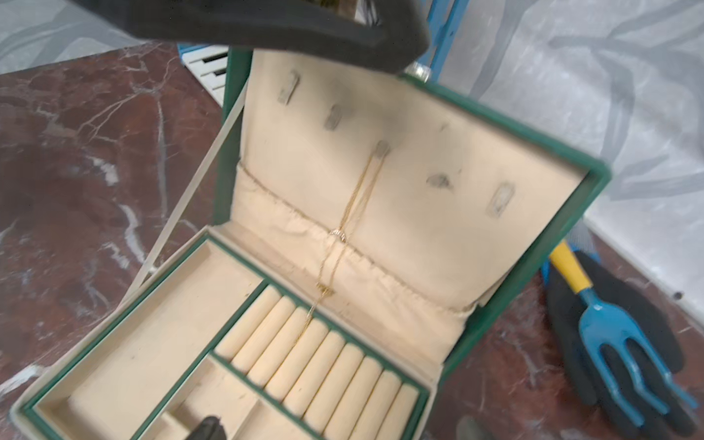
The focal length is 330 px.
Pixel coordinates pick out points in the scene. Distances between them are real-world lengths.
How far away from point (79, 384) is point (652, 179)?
1.994 ft

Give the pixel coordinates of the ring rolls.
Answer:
[318,352]

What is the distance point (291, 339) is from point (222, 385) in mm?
56

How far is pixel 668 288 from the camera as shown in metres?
0.440

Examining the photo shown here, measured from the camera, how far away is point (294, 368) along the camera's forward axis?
0.778 feet

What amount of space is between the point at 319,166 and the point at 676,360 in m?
0.388

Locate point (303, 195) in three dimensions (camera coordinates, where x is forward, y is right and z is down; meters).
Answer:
(0.261, -0.039, -0.017)

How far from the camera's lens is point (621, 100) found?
0.419 metres

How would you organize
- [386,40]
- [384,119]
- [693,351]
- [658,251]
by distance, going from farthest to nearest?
[658,251] → [693,351] → [384,119] → [386,40]

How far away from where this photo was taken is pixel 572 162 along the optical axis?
0.178 m

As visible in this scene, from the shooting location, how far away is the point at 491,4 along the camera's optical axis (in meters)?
0.491

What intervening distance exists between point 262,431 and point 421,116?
221 millimetres

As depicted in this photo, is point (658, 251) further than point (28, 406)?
Yes

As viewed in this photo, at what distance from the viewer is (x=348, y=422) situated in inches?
8.77

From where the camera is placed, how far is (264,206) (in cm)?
27.2

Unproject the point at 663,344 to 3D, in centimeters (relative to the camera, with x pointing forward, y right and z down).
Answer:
(33.6, 31.0, 11.6)

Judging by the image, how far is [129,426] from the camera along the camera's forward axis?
206mm

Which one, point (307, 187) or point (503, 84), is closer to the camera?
point (307, 187)

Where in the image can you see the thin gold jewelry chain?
[341,235]
